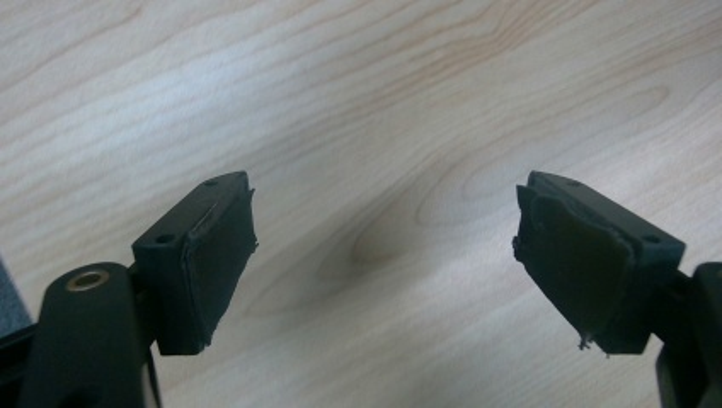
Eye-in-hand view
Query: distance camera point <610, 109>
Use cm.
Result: roughly 15.8cm
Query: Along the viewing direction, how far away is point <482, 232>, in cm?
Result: roughly 15.0cm
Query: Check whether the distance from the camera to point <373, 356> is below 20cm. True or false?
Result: true
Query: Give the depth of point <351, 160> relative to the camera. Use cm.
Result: roughly 15.0cm
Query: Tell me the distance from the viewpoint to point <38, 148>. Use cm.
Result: roughly 14.4cm
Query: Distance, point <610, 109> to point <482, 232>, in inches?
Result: roughly 3.1in
